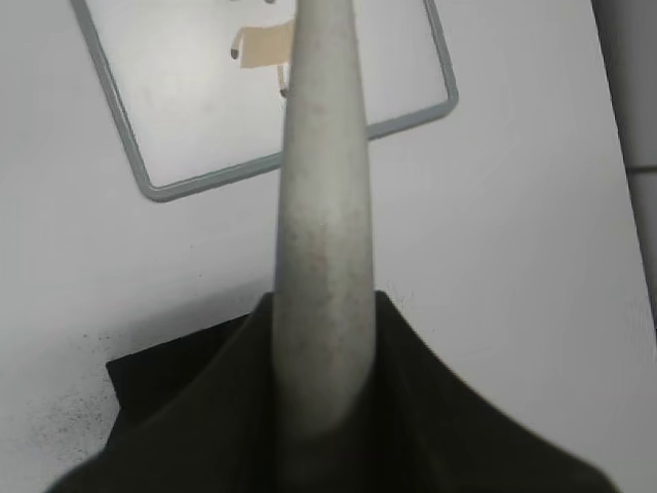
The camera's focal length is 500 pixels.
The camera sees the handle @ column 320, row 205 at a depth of 8.8 cm.
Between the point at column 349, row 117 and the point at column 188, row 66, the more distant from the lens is the point at column 188, row 66.
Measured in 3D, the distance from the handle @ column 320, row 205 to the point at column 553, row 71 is 34.1 cm.
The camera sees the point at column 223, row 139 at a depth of 32.0 cm.
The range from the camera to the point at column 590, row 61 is 37.3 cm.
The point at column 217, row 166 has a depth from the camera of 32.0 cm.
